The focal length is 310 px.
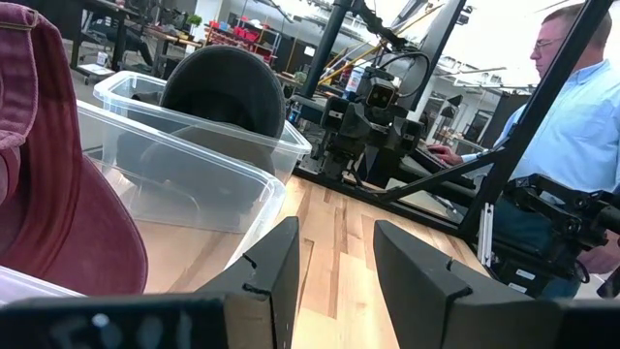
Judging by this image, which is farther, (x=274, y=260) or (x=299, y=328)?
(x=299, y=328)

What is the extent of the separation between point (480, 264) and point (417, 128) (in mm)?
302

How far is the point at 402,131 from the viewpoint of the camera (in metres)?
0.58

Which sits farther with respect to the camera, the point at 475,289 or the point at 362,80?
the point at 362,80

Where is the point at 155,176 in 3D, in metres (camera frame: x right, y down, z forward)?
(-0.180, -0.001, 0.357)

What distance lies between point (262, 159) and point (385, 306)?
0.24 meters

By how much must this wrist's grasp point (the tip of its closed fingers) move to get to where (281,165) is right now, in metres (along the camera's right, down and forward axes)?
(-0.051, -0.035, 0.306)

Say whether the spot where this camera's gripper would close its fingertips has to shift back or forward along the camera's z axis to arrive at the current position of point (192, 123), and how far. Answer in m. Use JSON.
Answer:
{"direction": "forward", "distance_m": 0.262}

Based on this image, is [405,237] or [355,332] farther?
[355,332]

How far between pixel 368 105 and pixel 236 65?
0.27m

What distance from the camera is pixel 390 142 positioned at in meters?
0.59

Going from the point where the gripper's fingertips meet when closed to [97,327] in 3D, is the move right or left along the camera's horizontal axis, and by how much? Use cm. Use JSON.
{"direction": "left", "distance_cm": 3.5}

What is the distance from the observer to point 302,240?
456mm

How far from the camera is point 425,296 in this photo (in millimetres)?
70

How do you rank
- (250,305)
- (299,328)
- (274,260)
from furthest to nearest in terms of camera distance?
(299,328) > (274,260) > (250,305)

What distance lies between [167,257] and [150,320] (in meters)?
0.33

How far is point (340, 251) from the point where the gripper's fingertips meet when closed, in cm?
36.9

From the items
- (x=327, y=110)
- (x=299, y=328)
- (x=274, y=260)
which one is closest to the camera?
(x=274, y=260)

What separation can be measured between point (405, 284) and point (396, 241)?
1.2 centimetres

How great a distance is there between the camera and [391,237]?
0.09 meters

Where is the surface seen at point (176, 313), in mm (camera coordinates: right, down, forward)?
(-15, 15, 35)

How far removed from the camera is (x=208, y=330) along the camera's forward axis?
0.118 ft

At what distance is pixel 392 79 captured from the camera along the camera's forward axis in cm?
59.6

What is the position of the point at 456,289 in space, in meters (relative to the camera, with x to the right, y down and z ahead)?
(0.029, 0.022, 0.062)

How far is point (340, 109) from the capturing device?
1.919 ft

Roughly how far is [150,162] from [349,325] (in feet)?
0.92

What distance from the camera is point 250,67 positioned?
40.7cm
